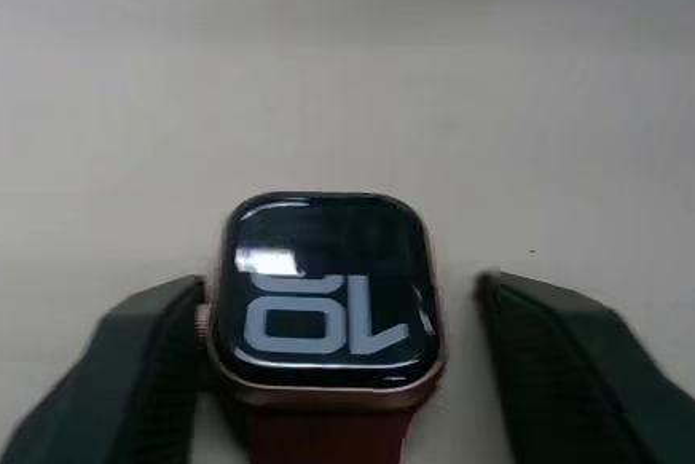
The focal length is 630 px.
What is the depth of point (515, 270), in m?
0.12
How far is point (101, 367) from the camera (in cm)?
6.9
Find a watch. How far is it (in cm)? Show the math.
Position in the image: (322, 337)
Endpoints: (231, 405), (420, 405)
Span in pixels = 420 - 231 = 189 px
Physical span ≈ 2.6 cm
Depth = focal length × physical span / span in pixels = 630 × 2.6 / 189 = 8.7 cm
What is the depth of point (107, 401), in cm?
6.5
